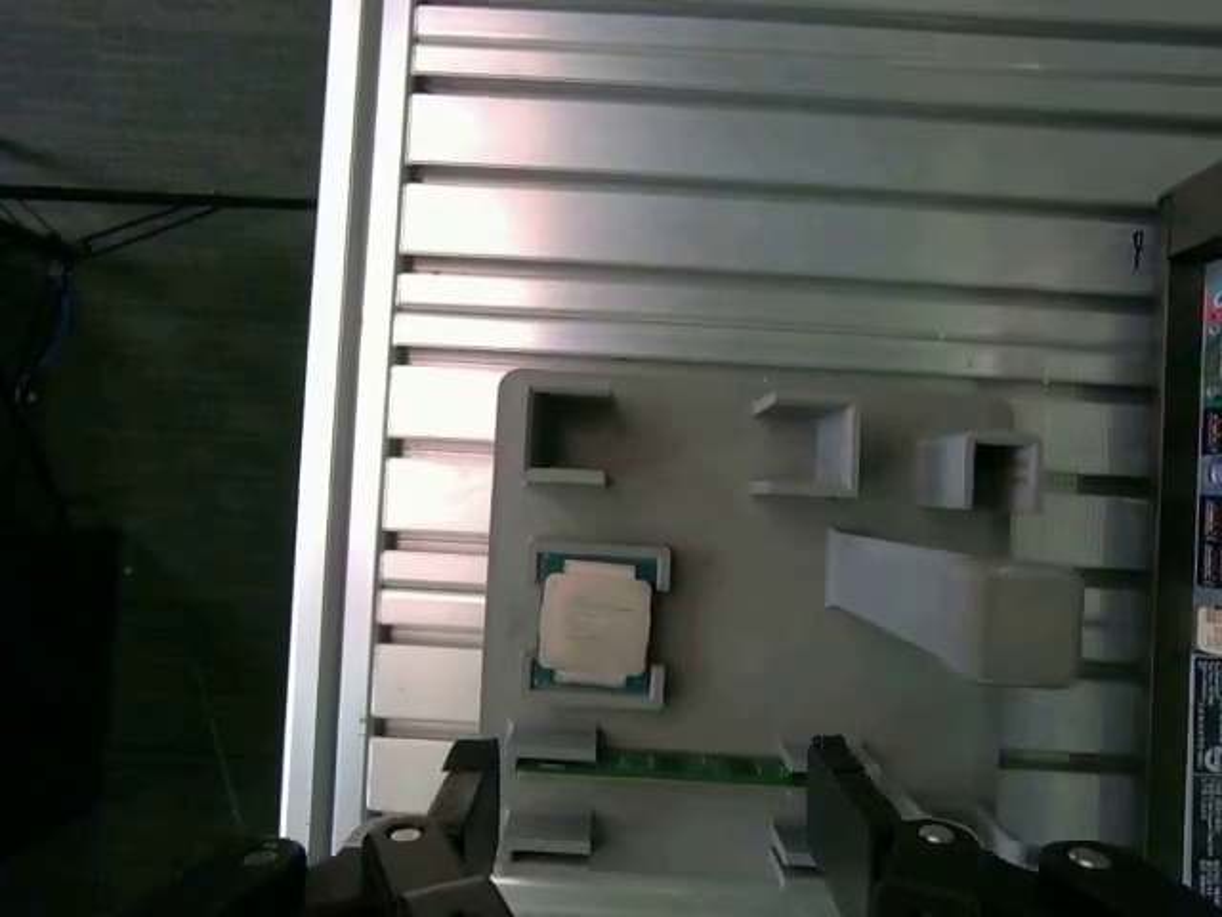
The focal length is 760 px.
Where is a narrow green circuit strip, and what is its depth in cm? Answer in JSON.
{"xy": [617, 765], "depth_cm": 29.8}
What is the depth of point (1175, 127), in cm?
32.7
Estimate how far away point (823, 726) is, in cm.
31.5
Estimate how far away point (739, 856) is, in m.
0.31
